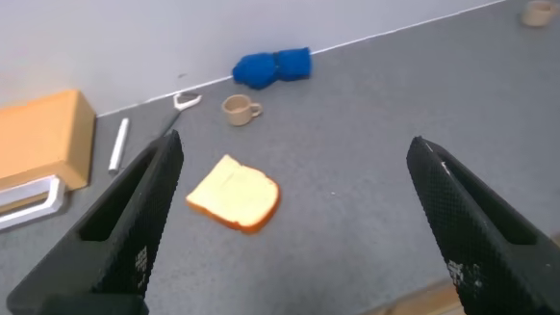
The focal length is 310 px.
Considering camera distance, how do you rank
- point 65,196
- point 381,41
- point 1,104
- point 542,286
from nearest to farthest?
point 542,286, point 65,196, point 1,104, point 381,41

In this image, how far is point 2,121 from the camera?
594 mm

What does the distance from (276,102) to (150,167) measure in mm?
571

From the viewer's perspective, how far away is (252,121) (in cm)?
62.5

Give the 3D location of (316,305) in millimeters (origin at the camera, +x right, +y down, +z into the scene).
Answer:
(45, 187, 392)

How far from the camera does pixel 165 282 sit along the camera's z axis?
431 millimetres

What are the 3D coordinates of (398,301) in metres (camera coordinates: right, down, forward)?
(0.147, 0.177, 0.387)

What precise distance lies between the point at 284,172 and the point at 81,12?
0.46 m

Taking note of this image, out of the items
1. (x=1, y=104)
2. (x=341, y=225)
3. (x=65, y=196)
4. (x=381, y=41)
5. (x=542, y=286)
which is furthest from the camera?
(x=381, y=41)

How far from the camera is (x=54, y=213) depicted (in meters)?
0.53

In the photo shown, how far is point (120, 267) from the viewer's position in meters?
0.07

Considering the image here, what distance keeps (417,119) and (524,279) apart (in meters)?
0.56

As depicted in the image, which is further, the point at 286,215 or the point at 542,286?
the point at 286,215

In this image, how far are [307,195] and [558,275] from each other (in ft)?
1.42

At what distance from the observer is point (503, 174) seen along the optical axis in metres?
0.49

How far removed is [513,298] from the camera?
0.231 feet

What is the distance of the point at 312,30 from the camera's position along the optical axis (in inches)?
28.28

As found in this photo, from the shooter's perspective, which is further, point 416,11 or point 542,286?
point 416,11

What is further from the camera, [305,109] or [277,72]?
[277,72]

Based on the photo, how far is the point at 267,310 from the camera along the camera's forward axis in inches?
15.53

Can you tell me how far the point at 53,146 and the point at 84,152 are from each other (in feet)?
0.18

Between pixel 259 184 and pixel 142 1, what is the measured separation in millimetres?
402

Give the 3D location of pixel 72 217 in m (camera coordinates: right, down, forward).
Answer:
(-0.354, 0.102, 0.519)
